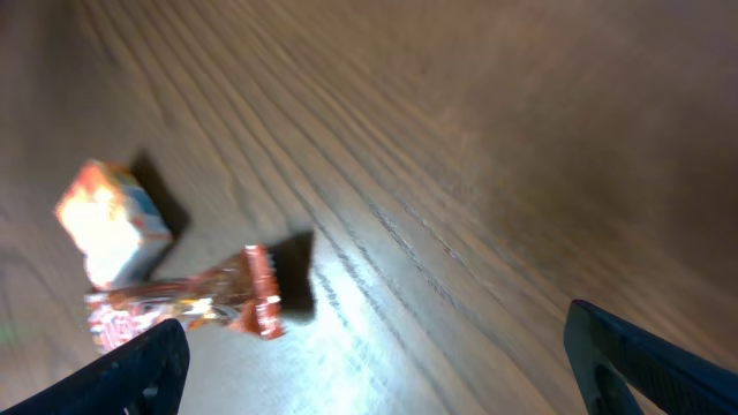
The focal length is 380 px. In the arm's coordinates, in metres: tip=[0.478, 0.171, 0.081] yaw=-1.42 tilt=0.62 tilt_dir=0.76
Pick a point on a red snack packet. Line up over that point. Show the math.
Red snack packet: pixel (226, 297)
Spot straight below the gripper: (438, 290)
Error right in the picture ≈ -0.106 m
Error up in the picture ≈ -0.007 m
Picture right, in the arm's axes = (cos(yaw), sin(yaw)) = (cos(-1.42), sin(-1.42)) = (0.150, -0.989)
Picture up, in the arm's axes = (-sin(yaw), cos(yaw)) = (0.989, 0.150)
Move = error right × picture right + error up × picture up = -0.106 × (0.150, -0.989) + (-0.007) × (0.989, 0.150) = (-0.023, 0.104) m
New position = tip + move = (0.478, 0.171) + (-0.023, 0.104) = (0.455, 0.275) m
Distance to move = √((-0.023)² + 0.104²) = 0.107 m
Already lined up (within 0.02 m)? 0.107 ≥ 0.02, so no
